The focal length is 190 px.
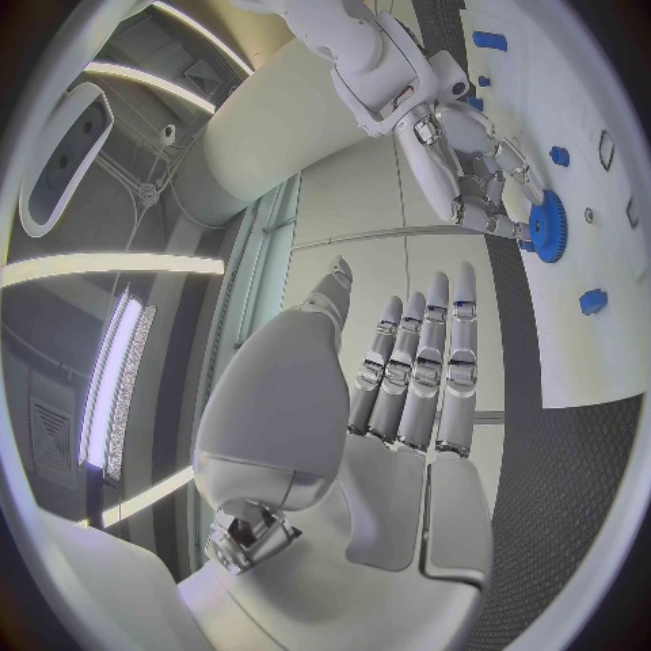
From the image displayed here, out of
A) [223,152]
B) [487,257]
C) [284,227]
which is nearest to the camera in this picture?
[487,257]

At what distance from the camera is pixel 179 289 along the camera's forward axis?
1433mm

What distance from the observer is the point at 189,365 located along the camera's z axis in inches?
58.18

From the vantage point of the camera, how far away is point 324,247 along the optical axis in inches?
48.38

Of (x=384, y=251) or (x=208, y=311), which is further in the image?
(x=208, y=311)

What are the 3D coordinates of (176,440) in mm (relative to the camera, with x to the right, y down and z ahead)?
(-1516, 907, 1341)

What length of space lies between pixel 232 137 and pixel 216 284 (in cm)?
104.5

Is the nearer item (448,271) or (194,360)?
(448,271)

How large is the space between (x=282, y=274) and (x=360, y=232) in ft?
2.761

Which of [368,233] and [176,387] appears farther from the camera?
[176,387]

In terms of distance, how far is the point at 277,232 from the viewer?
74.84 inches

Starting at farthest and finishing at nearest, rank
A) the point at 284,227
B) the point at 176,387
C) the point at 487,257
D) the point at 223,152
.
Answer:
1. the point at 284,227
2. the point at 176,387
3. the point at 223,152
4. the point at 487,257

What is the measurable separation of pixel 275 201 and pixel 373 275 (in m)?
1.695

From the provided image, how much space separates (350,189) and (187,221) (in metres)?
1.533

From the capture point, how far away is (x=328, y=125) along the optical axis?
3.119ft

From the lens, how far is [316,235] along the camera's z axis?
4.219 feet

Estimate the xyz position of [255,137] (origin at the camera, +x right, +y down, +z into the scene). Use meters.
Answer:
(-0.519, -1.088, 0.992)

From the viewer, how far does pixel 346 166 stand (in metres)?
1.284

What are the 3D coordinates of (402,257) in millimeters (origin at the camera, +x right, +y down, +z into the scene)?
(420, -322, 969)

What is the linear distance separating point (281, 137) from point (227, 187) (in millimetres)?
641

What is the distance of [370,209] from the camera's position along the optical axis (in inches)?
43.66

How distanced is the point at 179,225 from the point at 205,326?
82.4 centimetres

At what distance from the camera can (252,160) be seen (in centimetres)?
113.8
